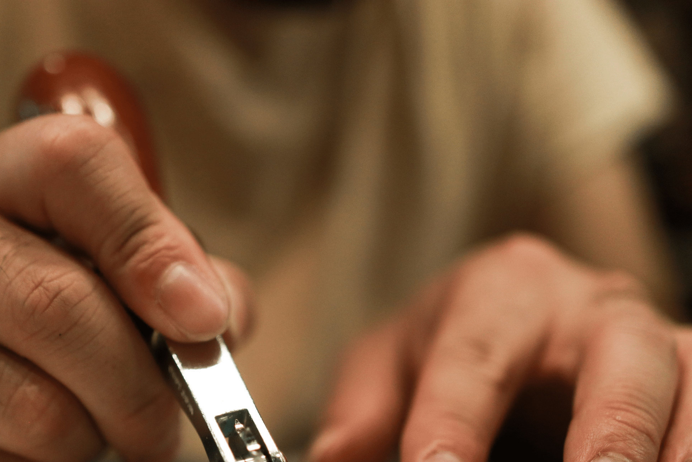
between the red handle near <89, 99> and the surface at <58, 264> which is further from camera the red handle near <89, 99>
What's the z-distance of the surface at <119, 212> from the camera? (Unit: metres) 0.169 metres
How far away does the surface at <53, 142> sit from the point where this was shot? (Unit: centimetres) 16.8 centimetres
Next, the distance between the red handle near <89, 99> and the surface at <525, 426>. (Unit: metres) 0.135 metres
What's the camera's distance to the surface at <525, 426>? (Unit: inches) 8.9 inches
